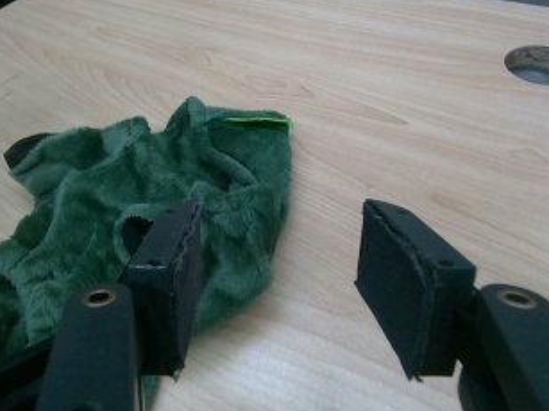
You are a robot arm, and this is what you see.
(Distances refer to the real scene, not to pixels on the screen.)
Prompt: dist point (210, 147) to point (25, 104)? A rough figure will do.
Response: They're about 203 mm apart.

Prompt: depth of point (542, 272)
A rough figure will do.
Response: Around 198 mm.

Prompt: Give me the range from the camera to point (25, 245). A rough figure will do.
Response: The depth is 200 mm.

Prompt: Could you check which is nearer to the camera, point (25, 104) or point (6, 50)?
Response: That would be point (25, 104).

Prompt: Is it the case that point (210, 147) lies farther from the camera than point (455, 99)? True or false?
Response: False.

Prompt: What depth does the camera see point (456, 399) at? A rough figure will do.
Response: Point (456, 399) sits about 167 mm away.

